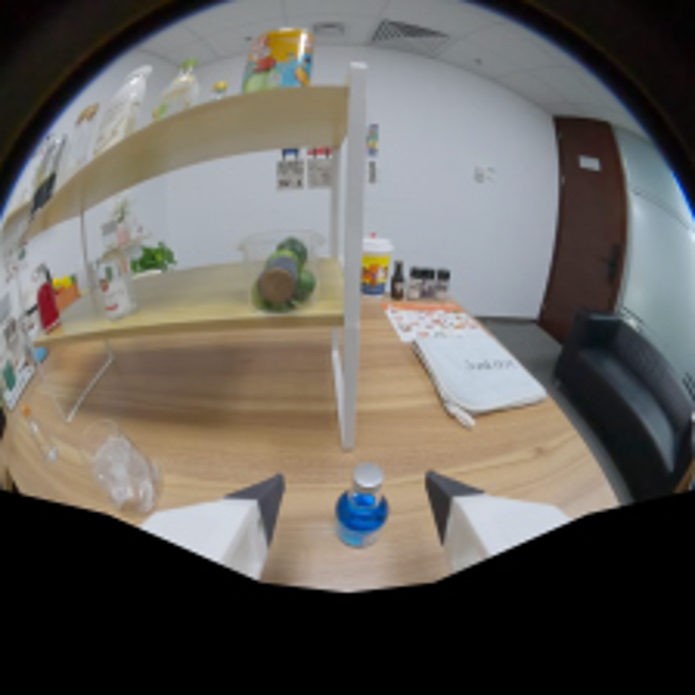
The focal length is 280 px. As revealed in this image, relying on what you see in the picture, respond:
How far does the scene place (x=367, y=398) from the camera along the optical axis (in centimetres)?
35.9

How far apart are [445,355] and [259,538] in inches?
15.36

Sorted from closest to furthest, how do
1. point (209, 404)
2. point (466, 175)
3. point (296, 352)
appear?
point (209, 404), point (296, 352), point (466, 175)

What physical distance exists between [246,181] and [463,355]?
1.93 metres

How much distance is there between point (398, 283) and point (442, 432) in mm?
442

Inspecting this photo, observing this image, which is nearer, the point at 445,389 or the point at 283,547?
the point at 283,547

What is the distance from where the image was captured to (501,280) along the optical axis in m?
2.20

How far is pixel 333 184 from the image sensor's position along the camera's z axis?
313mm

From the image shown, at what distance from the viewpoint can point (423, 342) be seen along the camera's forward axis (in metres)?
0.45

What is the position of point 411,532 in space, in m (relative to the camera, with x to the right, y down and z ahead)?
(0.057, 0.165, 0.199)

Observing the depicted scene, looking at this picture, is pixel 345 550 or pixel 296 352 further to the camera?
pixel 296 352

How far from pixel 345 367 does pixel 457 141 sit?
2302mm

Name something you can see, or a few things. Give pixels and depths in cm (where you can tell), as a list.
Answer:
- wooden table [203,408]: 32.6 cm
- clear jar [283,274]
- dark brown door [581,224]
- white bag [479,370]: 38.3 cm
- black sofa [628,389]
- small bottle [361,510]: 16.5 cm

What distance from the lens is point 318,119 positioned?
0.562ft

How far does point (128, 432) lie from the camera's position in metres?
0.26

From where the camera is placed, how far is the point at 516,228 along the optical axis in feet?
6.36

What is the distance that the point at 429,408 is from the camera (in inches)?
13.56

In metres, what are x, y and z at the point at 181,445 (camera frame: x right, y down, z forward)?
(-0.200, 0.115, 0.267)
